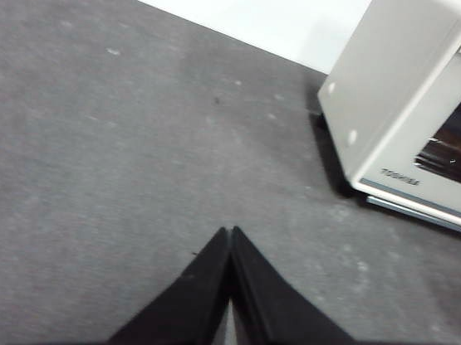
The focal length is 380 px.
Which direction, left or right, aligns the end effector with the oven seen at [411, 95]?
Right.
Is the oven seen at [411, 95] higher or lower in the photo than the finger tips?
Higher.
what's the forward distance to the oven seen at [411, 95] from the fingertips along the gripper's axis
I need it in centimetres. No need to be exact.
21 cm.
